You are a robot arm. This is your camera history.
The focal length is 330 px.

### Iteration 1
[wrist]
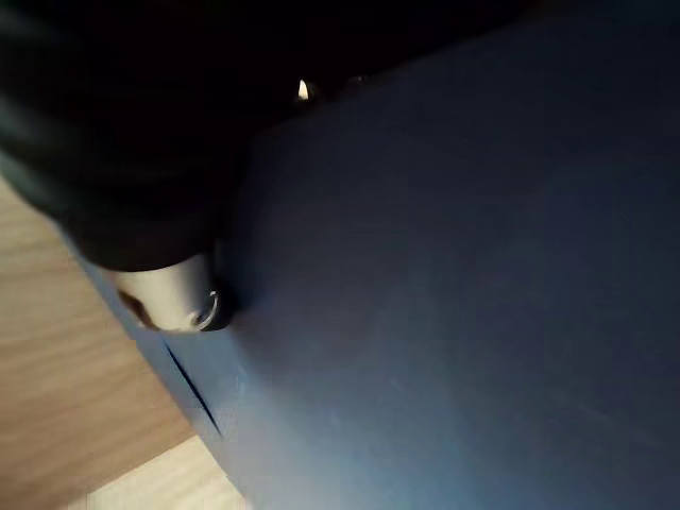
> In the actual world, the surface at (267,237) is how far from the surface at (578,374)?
Approximately 61 mm.
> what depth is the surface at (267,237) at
Approximately 78 mm.

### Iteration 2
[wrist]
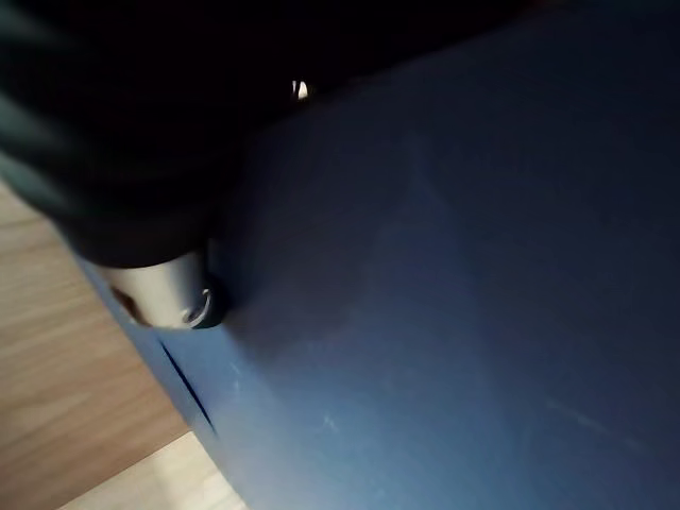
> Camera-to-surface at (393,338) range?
Approximately 61 mm.

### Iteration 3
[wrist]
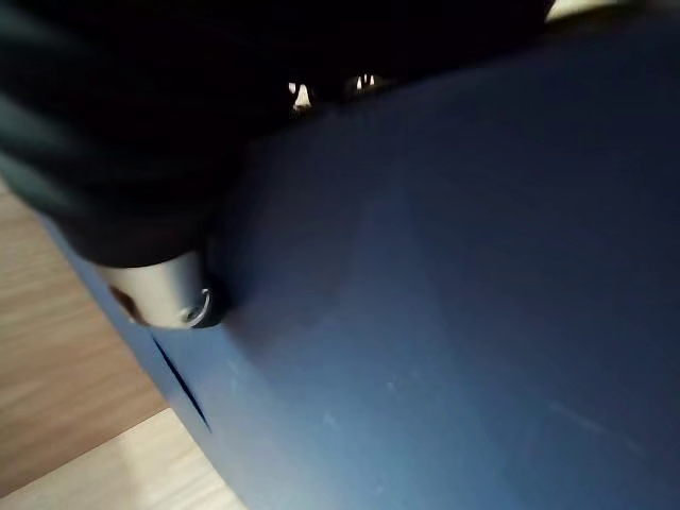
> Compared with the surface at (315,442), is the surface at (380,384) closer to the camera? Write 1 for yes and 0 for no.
1
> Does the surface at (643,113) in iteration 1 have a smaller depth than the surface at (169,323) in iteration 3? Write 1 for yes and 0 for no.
1
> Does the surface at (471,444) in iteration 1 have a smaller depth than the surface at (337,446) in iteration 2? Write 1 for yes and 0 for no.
1

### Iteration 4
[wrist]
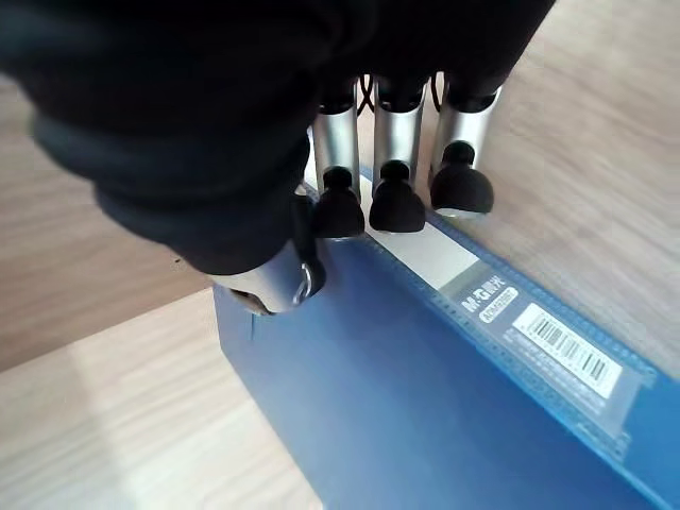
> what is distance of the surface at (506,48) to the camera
Approximately 80 mm.
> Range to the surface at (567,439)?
Approximately 107 mm.
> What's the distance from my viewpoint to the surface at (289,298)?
Approximately 112 mm.
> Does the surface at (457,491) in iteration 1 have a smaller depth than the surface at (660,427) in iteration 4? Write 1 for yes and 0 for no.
1
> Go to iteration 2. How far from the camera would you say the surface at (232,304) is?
Approximately 99 mm.
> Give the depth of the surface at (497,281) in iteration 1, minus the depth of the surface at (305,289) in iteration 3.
-29 mm.
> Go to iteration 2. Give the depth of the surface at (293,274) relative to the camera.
Approximately 73 mm.
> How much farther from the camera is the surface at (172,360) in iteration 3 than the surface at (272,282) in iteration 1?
97 mm.
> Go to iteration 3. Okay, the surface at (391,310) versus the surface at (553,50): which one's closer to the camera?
The surface at (553,50).
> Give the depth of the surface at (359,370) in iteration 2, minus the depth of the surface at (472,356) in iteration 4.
-40 mm.
